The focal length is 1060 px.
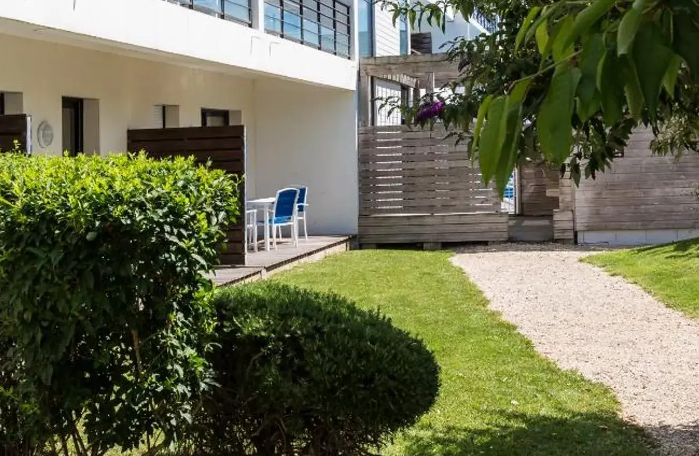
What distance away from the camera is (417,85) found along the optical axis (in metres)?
21.8

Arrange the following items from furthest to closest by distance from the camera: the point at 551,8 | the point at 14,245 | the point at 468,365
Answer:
the point at 468,365 > the point at 14,245 > the point at 551,8

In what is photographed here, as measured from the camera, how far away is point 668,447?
615cm

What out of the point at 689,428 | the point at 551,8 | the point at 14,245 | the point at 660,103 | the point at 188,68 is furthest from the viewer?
the point at 188,68

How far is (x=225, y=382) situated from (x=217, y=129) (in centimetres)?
869

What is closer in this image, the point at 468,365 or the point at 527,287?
the point at 468,365

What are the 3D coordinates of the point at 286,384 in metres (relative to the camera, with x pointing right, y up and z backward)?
(-0.26, -0.67, -4.72)

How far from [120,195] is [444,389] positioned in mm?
3856

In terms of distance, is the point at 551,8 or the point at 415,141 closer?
the point at 551,8

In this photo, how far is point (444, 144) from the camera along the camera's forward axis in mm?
19207

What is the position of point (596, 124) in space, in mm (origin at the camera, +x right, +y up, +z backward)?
(702, 293, -2966)

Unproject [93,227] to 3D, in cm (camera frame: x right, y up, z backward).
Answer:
(-102, 1, -435)

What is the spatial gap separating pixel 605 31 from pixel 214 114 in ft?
55.8

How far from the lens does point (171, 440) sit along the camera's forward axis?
4936 millimetres

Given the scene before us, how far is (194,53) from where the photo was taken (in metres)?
12.4

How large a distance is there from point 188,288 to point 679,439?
10.8 feet

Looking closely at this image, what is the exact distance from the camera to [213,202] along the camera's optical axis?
4.80 metres

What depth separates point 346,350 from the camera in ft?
15.8

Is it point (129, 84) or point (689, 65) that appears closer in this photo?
point (689, 65)

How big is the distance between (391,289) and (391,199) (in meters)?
6.68

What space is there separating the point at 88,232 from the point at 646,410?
170 inches

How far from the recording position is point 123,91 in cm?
1467

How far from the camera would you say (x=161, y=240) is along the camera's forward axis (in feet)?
14.7
